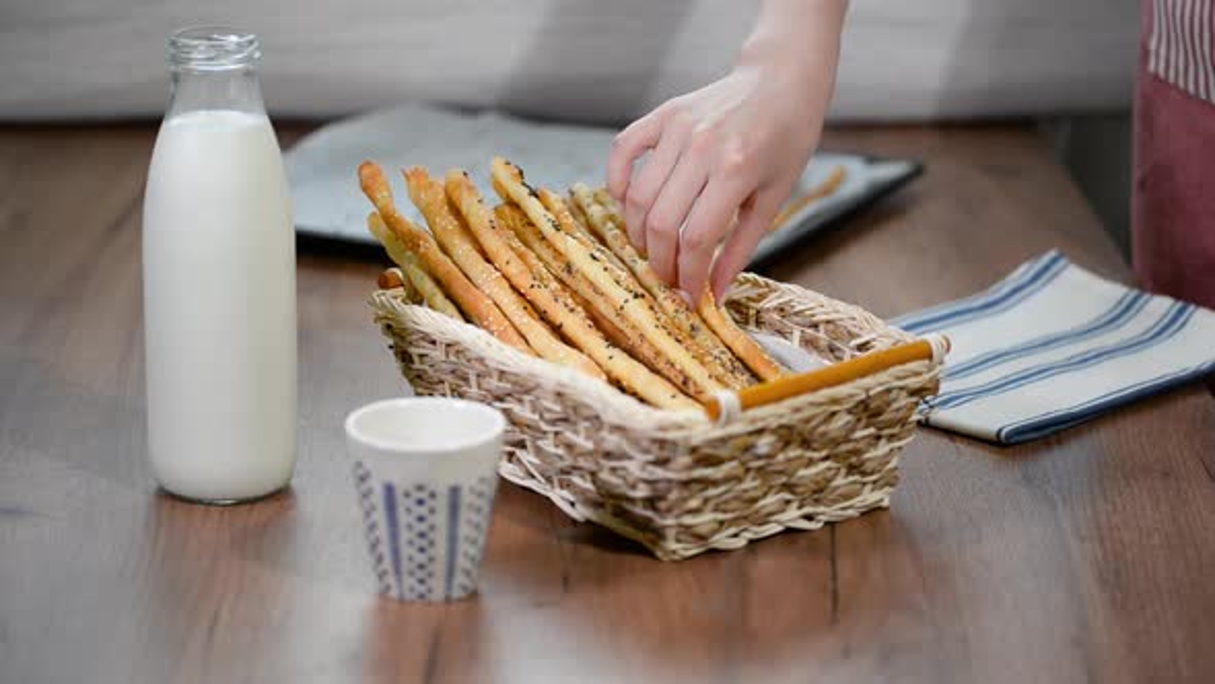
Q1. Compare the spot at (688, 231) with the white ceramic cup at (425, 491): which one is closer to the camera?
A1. white ceramic cup at (425, 491)

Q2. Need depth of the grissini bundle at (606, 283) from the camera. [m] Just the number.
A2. 1.46

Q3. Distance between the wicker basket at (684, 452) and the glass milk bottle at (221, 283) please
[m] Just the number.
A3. 0.26

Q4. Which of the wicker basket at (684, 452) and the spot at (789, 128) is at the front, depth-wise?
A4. wicker basket at (684, 452)

